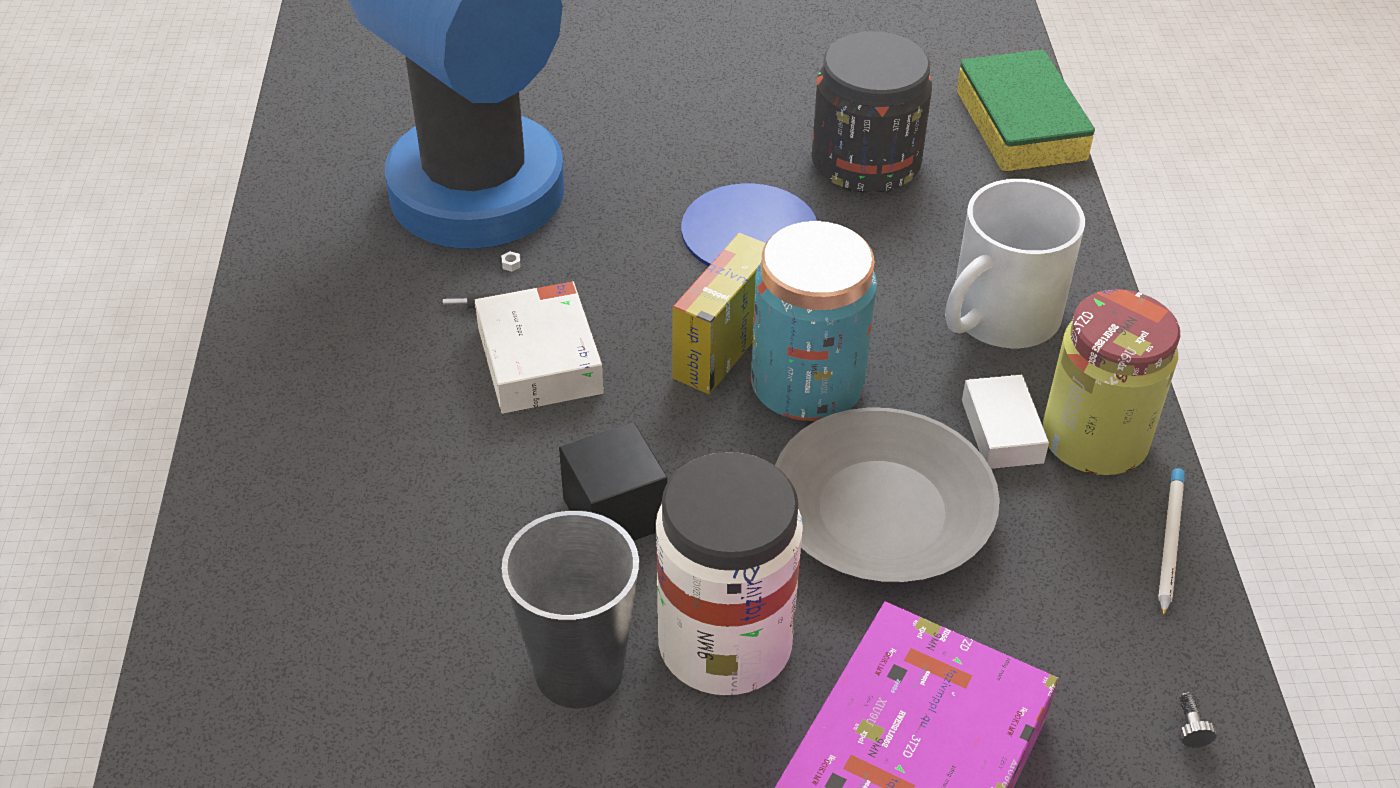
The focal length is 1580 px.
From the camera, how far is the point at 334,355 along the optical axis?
108.6 cm

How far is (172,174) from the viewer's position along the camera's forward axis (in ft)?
7.234

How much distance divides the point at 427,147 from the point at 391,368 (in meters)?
0.172

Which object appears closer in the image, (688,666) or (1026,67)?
(688,666)

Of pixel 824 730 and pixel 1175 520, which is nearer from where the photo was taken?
pixel 824 730

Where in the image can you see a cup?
(573, 583)

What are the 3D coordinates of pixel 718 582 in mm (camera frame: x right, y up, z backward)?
(10, -97, -819)

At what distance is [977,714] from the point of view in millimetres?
845

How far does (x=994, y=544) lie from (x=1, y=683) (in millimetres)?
1129

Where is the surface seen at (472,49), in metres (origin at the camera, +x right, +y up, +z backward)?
(-0.150, 0.227, -1.044)

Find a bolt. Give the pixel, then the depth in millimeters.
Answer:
(1195, 726), 868 millimeters

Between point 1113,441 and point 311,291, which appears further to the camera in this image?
point 311,291

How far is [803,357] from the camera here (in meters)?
0.999

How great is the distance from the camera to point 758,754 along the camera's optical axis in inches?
34.42

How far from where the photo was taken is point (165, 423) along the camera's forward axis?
1.881 m

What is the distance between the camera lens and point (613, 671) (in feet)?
2.884

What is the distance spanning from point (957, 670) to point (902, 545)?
123 millimetres

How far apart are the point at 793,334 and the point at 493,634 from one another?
259mm

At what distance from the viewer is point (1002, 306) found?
42.19 inches
